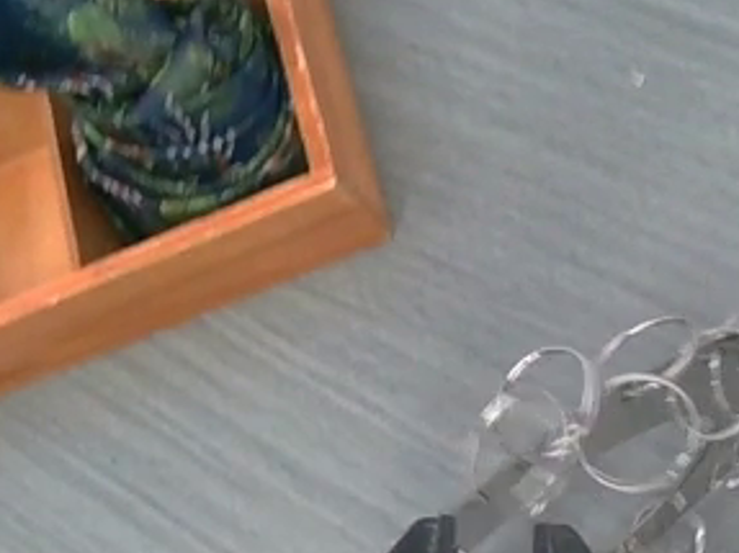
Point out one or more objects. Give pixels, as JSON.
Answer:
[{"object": "keyring", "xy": [650, 423]}]

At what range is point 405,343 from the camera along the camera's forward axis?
1.114ft

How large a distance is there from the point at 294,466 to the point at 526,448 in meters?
0.080

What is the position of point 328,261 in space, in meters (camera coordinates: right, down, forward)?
(-0.013, -0.005, 0.356)

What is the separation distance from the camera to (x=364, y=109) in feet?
1.224

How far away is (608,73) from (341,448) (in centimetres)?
15.4

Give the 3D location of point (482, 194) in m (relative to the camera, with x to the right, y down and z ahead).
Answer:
(0.039, -0.027, 0.346)

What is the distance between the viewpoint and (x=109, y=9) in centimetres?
32.2

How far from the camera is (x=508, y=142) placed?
0.348 m

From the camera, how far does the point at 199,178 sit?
0.327 meters

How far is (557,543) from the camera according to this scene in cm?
12.8

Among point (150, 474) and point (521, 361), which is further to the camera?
point (150, 474)

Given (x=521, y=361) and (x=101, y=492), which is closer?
(x=521, y=361)

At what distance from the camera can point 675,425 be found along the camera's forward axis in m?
0.297

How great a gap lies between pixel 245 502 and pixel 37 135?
0.517ft

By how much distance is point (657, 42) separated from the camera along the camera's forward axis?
1.113 feet

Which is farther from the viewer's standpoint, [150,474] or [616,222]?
[150,474]

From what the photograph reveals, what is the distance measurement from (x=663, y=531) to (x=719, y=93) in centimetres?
14.2
